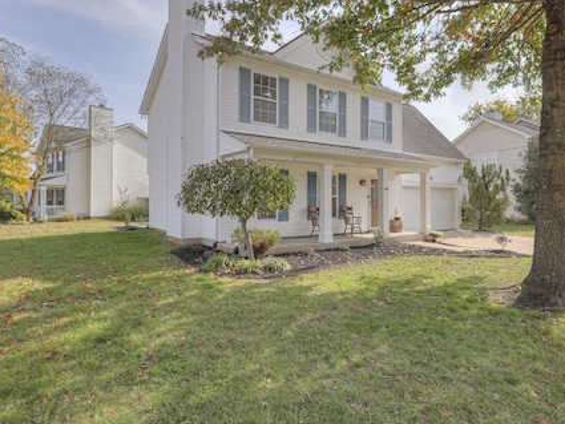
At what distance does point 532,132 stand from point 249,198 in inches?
971

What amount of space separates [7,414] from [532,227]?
21571mm

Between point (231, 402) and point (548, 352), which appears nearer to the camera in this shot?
point (231, 402)

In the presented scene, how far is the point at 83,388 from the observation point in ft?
11.8

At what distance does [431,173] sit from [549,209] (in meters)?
11.9

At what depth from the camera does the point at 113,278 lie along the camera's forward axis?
8040mm

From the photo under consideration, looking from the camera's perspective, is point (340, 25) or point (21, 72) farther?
point (21, 72)

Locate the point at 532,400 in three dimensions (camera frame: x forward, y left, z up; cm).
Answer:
(292, -220, -166)

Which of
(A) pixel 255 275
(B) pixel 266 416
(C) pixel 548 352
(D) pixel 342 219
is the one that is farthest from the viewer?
(D) pixel 342 219

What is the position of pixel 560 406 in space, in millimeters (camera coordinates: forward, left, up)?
(2830, -2397, -1673)

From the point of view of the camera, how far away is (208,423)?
115 inches

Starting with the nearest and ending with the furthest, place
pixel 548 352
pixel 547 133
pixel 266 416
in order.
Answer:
pixel 266 416, pixel 548 352, pixel 547 133

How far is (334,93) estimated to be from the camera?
13242mm

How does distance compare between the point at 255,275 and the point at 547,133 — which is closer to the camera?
the point at 547,133

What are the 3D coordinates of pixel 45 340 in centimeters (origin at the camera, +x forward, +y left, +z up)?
(477, 278, -153)

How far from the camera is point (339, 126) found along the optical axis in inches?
527

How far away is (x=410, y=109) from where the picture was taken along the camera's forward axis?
19.4 meters

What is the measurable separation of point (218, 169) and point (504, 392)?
7.11m

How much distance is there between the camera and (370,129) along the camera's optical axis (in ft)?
46.5

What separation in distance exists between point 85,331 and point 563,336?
19.9ft

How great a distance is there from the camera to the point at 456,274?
7.57 meters

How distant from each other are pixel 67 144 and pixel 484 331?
2917cm

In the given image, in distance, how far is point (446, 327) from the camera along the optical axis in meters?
4.58
